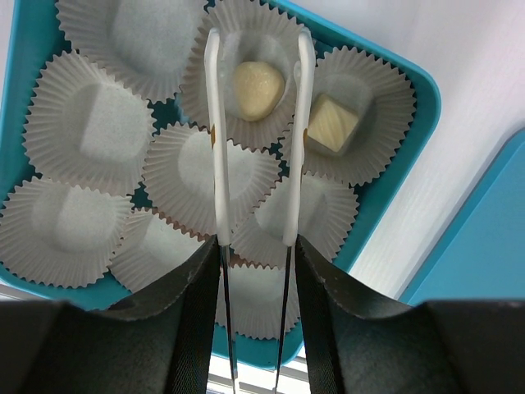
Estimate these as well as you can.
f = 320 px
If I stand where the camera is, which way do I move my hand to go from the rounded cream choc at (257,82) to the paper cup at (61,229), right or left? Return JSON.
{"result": "left"}
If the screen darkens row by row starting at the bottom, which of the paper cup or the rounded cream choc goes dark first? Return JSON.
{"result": "the paper cup"}
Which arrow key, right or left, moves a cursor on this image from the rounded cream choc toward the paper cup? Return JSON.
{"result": "left"}
